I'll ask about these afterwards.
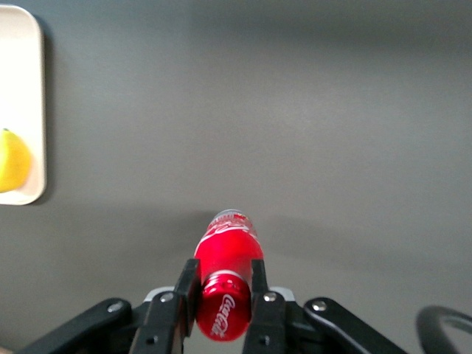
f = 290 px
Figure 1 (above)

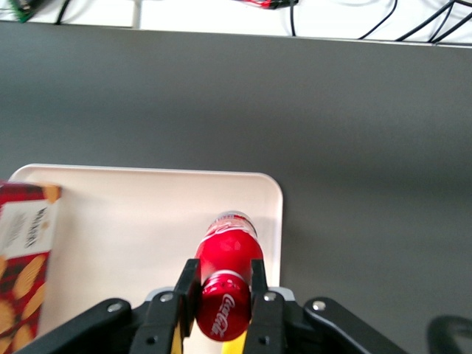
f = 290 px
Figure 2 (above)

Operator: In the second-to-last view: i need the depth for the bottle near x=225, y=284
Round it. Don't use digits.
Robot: five inches
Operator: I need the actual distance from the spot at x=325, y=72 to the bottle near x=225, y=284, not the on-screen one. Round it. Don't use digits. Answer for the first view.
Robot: thirteen inches
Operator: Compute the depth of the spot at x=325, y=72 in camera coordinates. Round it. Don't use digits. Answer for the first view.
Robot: fifteen inches
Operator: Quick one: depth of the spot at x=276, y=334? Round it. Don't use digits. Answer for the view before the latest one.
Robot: three inches
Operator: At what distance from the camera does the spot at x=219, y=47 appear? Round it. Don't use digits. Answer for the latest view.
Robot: sixteen inches
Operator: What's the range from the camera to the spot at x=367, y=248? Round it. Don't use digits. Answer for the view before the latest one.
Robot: sixteen inches
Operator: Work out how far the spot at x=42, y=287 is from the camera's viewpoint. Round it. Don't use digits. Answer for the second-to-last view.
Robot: sixteen inches
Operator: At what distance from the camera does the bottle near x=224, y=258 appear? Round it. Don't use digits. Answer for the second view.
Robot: six inches
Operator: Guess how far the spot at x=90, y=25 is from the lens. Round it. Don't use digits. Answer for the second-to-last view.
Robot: fifteen inches
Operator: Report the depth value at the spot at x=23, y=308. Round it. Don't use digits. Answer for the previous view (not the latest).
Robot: seventeen inches
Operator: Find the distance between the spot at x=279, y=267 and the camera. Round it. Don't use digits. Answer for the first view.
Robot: sixteen inches
